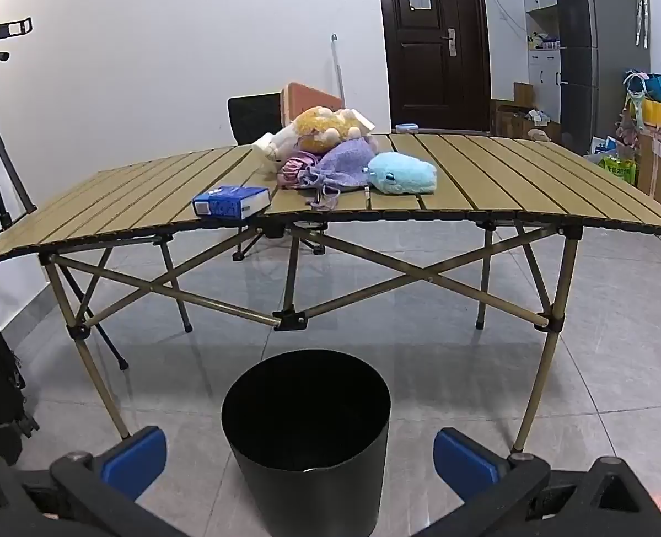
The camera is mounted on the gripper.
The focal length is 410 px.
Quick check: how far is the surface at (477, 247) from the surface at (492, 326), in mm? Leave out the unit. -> 525
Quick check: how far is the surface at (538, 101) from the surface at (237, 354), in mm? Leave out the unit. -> 4013
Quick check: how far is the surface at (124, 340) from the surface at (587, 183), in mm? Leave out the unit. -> 1234
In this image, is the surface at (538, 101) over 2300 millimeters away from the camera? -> yes
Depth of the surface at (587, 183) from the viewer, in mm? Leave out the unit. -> 557
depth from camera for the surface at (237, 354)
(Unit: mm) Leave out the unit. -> 1028
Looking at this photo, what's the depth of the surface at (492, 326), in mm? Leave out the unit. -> 1054
